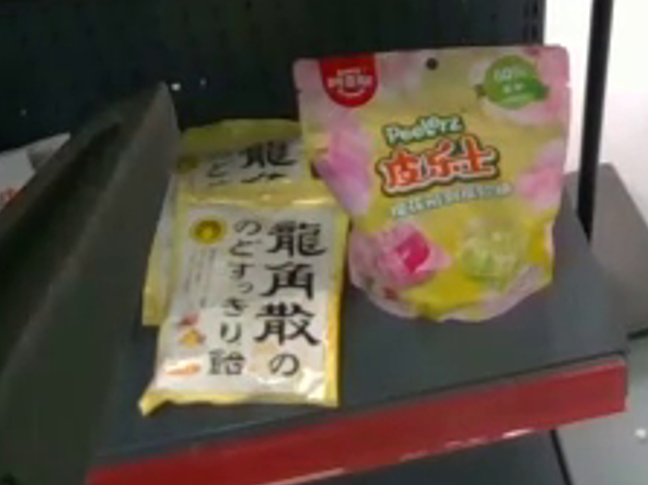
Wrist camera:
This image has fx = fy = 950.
Does point (521,460) appear deeper in the image than the snack bags at pixel (431,175)?
Answer:
yep
Does point (547,111) appear deeper in the image than point (553,451)?
Answer:
nope
Does point (597,399) appear deeper in the image than point (448,76)?
Answer:
yep
Does point (512,463) appear deeper in the image than point (300,68)?
Answer:
yep
